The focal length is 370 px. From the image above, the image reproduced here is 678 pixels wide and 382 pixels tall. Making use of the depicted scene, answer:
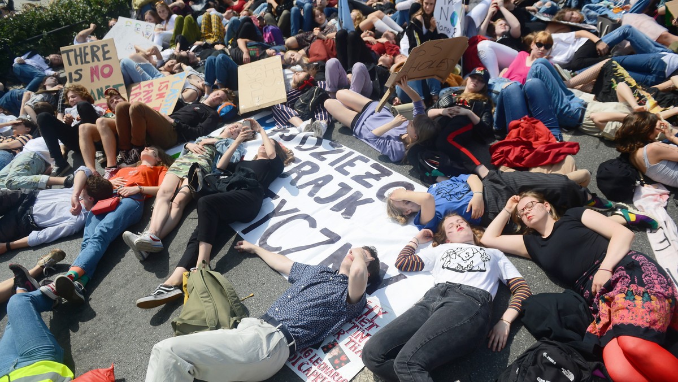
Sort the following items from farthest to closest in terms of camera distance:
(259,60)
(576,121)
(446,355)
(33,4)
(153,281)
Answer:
(33,4) > (259,60) > (576,121) > (153,281) > (446,355)

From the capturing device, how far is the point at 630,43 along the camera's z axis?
17.9 feet

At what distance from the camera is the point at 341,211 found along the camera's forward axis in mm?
4352

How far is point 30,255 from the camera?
452 centimetres

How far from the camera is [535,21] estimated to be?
22.1 ft

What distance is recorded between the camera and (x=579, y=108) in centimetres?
469

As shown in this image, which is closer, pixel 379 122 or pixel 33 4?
pixel 379 122

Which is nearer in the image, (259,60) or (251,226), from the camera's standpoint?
(251,226)

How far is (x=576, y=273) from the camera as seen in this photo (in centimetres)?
291

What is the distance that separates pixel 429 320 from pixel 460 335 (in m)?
0.25

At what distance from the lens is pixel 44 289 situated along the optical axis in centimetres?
345

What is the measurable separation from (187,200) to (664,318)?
182 inches

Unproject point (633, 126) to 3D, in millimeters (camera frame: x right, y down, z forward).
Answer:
(2875, -627, 3662)

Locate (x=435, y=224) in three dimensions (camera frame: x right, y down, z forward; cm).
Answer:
(97, 34, 375)

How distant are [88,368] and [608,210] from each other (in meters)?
4.86

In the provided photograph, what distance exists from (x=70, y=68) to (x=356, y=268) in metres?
7.38

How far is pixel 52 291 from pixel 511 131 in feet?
16.6

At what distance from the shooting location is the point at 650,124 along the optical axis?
3590 millimetres

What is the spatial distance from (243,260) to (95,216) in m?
1.98

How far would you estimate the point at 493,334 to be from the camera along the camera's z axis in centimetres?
276

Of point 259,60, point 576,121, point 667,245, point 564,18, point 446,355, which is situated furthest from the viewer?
point 259,60

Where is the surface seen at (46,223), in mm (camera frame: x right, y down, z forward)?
(-3668, 407, 4691)

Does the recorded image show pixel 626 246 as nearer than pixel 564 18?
Yes
